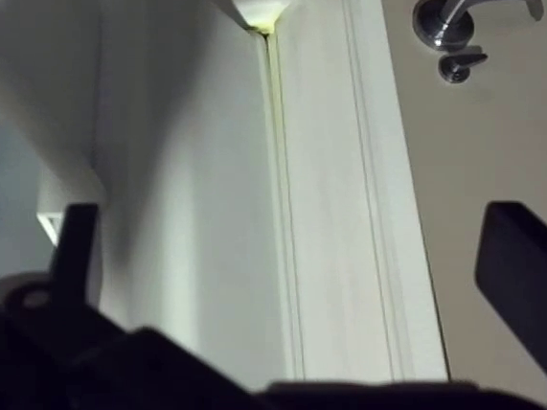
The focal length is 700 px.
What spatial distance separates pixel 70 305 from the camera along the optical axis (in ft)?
0.37

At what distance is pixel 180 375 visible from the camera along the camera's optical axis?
0.09m

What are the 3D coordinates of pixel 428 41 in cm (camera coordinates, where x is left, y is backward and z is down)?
(-18.2, -86.6, -19.5)

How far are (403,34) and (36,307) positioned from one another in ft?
2.65

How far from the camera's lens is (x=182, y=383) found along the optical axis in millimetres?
89

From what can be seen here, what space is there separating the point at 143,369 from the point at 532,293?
0.299ft

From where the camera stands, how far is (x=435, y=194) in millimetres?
799

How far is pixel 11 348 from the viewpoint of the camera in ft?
0.35

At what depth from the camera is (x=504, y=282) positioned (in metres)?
0.16

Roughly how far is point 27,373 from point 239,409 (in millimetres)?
44

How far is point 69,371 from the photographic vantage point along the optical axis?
0.313 ft

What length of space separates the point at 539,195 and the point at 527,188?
15 mm

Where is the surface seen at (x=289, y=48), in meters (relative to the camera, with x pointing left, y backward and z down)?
(-0.006, -0.258, -0.057)

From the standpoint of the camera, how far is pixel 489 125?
847 mm

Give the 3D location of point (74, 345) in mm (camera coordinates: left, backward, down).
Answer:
(29, -101, 21)

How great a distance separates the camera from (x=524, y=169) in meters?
0.84
